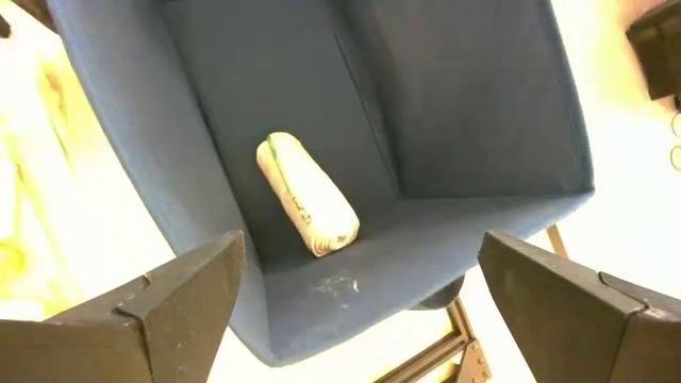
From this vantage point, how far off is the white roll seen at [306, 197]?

32.5 centimeters

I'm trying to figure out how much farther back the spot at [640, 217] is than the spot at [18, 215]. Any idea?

145.2 centimeters

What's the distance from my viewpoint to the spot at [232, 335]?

41.3 centimeters

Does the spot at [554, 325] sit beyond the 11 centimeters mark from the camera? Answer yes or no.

no

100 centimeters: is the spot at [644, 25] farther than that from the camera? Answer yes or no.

yes

